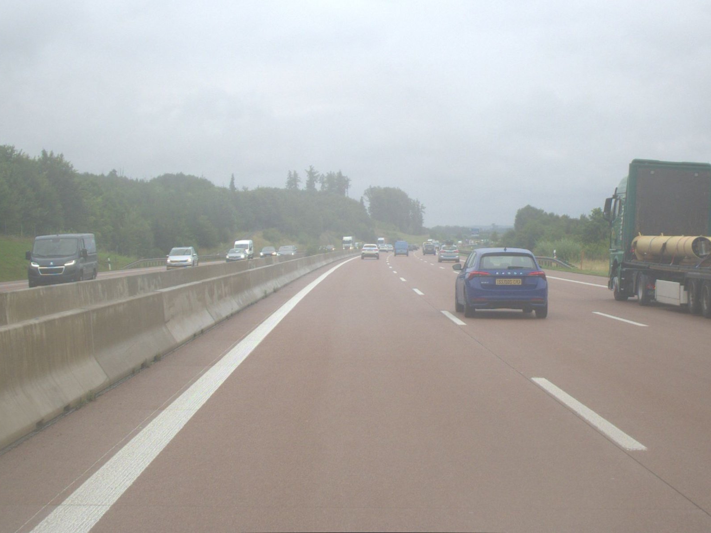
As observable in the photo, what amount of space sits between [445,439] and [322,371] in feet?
20.4

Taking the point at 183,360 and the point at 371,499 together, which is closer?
the point at 371,499

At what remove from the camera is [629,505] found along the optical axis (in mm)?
9029

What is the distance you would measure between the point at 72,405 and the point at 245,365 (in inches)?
226

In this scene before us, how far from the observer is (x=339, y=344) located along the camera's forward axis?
75.8 feet

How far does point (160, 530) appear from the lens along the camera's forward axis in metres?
8.13

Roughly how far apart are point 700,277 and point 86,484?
89.7 feet

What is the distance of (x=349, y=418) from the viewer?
1336 centimetres

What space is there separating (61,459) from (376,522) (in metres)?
3.21

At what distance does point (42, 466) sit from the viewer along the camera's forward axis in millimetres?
10331

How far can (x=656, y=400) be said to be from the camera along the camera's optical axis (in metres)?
15.2

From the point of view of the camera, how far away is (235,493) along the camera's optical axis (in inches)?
367

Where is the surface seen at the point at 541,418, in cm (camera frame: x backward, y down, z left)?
(-1358, 135, -165)

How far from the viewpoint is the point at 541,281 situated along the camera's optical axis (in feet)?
97.6

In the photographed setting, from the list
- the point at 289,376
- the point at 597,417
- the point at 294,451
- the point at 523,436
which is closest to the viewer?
the point at 294,451

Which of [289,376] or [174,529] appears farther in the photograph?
[289,376]

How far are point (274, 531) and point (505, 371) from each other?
35.1ft

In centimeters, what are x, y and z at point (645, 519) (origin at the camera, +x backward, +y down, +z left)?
(-868, 144, -165)

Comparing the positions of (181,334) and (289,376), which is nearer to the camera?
(289,376)

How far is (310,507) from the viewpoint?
8.87 m

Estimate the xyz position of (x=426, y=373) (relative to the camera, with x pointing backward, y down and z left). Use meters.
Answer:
(-18.13, 1.27, -0.85)

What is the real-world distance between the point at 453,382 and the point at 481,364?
2.41 metres

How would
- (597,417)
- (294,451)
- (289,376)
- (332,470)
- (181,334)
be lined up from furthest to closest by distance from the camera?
(181,334)
(289,376)
(597,417)
(294,451)
(332,470)
